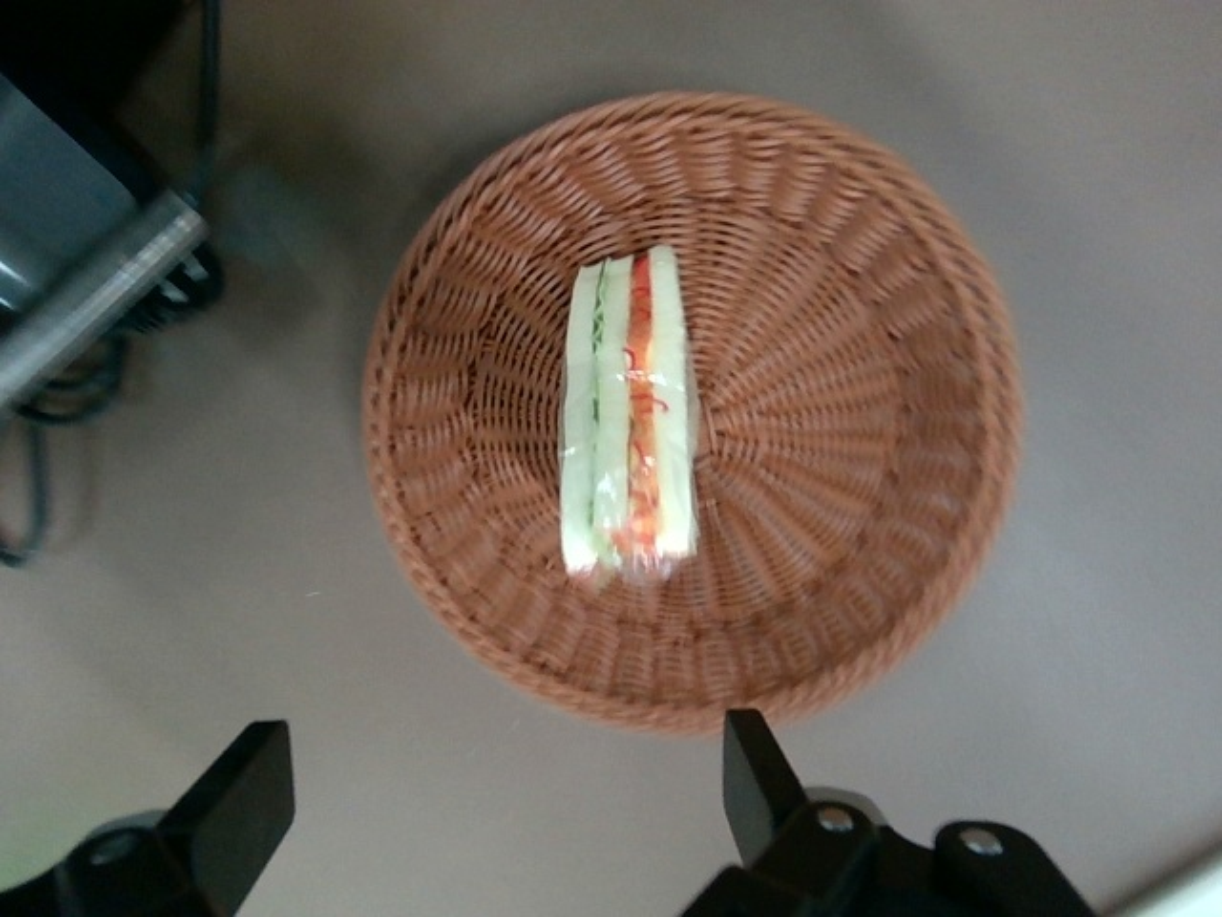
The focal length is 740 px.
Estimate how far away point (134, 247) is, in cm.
31.2
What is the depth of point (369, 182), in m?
0.367
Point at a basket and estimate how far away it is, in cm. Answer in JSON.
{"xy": [860, 381], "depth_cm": 35.8}
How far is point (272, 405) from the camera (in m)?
0.399
